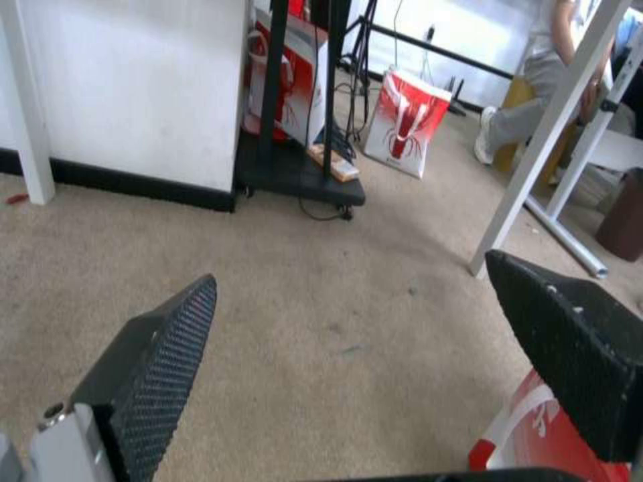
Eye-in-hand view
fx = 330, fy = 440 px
**Distance, the point at (x=399, y=378) to the point at (x=623, y=156)?
A) 66 cm B) 146 cm**
B

**The point at (x=315, y=235) — depth?
A) 192 cm B) 22 cm C) 93 cm D) 45 cm**
C

**From where this photo was taken, how far away is the point at (x=195, y=356)?
A) 3 cm B) 7 cm C) 10 cm D) 4 cm**
C

